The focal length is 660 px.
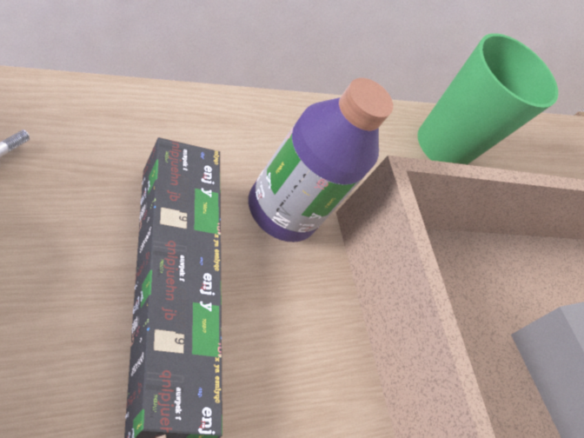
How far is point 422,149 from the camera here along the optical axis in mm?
596

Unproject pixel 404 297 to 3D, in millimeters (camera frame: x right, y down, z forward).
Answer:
(72, 51, 429)

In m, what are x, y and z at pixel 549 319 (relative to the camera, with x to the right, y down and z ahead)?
(0.188, 0.073, 0.488)

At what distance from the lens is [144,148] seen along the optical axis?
46.4 cm

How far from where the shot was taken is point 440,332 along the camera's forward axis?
39.7 cm

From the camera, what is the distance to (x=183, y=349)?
354 millimetres

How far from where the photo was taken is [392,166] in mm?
451

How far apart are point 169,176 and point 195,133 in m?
0.090

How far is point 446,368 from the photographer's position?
390 mm

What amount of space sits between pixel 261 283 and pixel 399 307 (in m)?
0.093

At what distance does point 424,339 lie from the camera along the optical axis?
409mm

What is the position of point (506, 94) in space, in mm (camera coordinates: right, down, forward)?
(164, -96, 511)

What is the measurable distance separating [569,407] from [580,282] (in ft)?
0.487

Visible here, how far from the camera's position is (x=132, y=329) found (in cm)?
38.7

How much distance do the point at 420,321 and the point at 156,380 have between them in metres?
0.168

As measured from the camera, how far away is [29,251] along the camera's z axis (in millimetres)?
387
